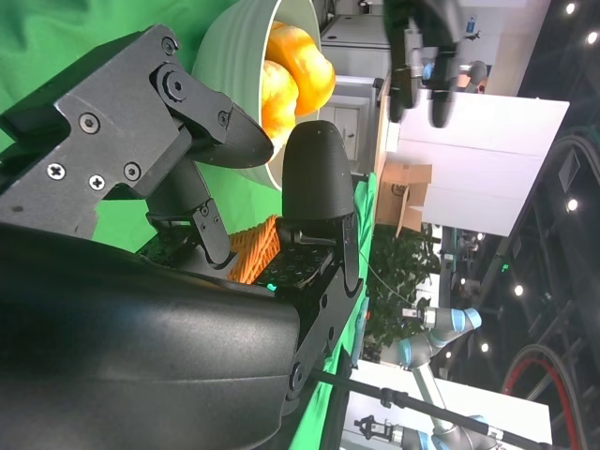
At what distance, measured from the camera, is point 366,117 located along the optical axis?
2.196 metres

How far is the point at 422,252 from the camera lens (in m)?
4.485

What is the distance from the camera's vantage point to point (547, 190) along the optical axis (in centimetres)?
449.9

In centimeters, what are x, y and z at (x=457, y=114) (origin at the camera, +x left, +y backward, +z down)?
(-97.3, -231.3, -69.7)

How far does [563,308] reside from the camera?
381.4 centimetres

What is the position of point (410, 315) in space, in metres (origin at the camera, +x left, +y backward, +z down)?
(-0.369, -1.270, 0.319)

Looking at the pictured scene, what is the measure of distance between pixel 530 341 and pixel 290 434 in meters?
4.523

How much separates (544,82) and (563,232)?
1.926 m

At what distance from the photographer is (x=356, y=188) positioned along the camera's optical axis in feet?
4.417

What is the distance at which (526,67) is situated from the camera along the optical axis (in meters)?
4.485

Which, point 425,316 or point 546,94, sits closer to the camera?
point 425,316

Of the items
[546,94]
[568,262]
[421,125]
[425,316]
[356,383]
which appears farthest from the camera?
[546,94]

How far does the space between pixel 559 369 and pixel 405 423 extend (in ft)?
9.164

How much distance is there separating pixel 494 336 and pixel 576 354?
1.142 m

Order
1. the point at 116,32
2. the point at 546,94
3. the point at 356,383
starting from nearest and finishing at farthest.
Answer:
1. the point at 116,32
2. the point at 356,383
3. the point at 546,94

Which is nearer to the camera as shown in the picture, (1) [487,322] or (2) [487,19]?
(2) [487,19]

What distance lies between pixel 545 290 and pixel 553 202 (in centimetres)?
105.8

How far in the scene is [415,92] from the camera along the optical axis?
433 millimetres

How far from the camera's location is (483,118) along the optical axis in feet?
7.511

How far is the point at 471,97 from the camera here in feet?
7.331

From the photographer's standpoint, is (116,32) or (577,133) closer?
(116,32)

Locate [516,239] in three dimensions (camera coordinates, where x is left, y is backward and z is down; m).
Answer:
(-2.739, -4.684, 0.201)

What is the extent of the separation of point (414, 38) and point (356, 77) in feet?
6.218
